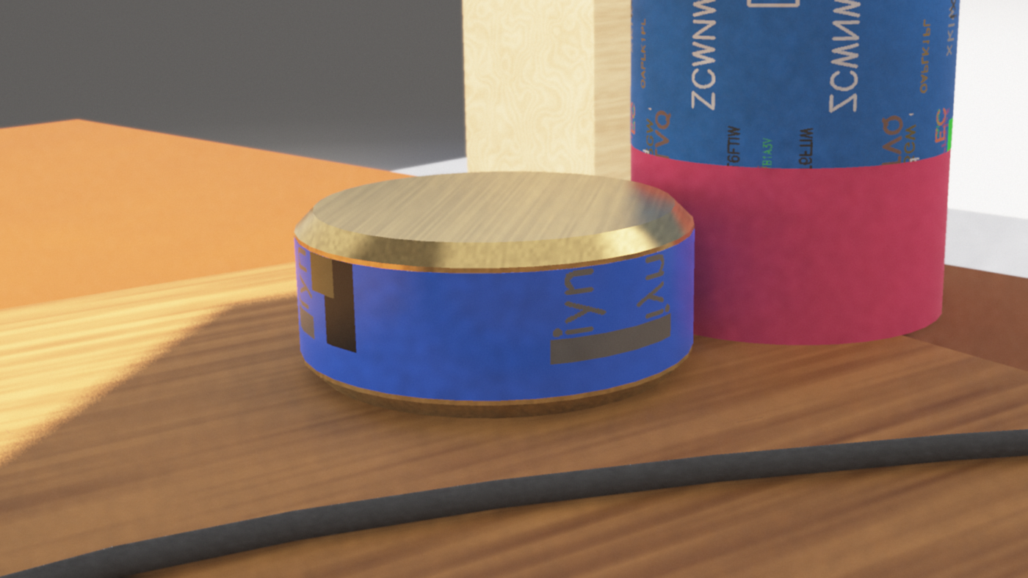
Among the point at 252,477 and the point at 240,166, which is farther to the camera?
the point at 240,166

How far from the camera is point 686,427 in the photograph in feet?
0.900

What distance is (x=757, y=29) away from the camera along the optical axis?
1.013ft

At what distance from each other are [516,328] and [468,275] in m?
0.014

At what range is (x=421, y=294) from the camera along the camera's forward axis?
0.894 feet

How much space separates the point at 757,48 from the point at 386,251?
0.310ft

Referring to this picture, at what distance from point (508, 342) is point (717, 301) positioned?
73 mm

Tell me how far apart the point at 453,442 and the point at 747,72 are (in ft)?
0.349

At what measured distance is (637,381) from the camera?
0.286m

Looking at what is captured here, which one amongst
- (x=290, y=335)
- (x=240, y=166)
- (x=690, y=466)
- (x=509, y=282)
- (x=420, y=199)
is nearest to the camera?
(x=690, y=466)

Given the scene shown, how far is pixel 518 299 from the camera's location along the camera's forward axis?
0.271 meters

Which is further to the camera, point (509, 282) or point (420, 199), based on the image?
point (420, 199)

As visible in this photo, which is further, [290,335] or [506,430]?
[290,335]

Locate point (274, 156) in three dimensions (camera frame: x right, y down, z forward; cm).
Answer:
(-9.8, -5.4, 59.4)

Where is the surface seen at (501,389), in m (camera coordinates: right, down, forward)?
(-0.002, 0.019, 0.275)

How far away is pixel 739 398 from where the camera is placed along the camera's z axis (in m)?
0.290

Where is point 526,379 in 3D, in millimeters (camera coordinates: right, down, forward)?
(2, 17, 275)

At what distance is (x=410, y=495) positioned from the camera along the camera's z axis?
0.232 m

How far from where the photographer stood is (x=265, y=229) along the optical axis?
45.6 centimetres

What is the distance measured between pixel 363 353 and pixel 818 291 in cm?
10.5

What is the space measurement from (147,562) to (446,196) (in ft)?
0.410

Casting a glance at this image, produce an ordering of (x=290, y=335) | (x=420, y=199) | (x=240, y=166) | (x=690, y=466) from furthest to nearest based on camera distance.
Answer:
(x=240, y=166), (x=290, y=335), (x=420, y=199), (x=690, y=466)

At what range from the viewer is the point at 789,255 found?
319 millimetres
